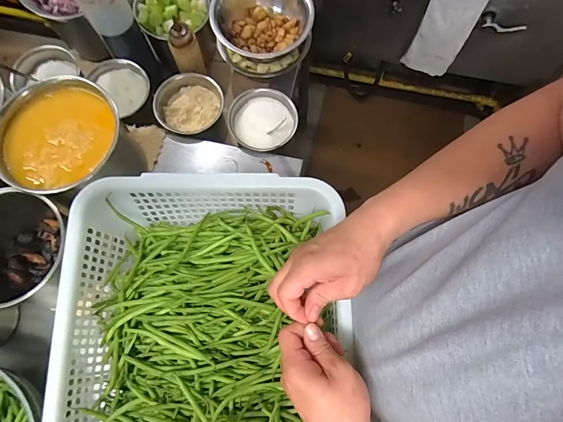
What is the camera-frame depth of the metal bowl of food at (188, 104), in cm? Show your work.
Edges: (152, 105), (223, 105)
Actual span parallel to the image plane ≈ 12.4 cm
Span in the image = 223 − 152 = 71 px
Focal length ≈ 340 px
Distance = focal length × actual span / span in the image = 340 × 12.4 / 71 = 59.4 cm
